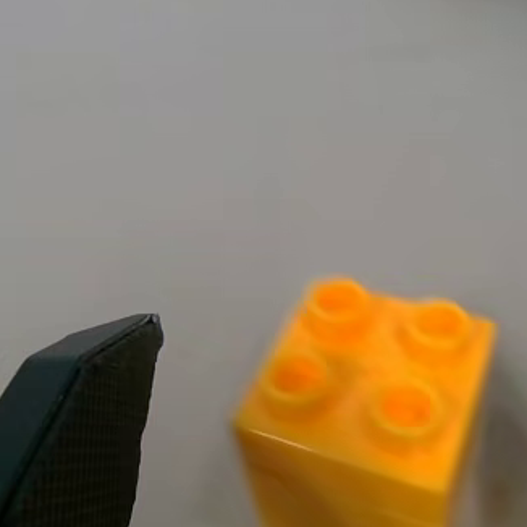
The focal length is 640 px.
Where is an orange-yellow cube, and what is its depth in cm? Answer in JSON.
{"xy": [353, 422], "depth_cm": 9.5}
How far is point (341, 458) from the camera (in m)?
0.090
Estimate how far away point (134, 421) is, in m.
0.091
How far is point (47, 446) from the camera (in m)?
0.063
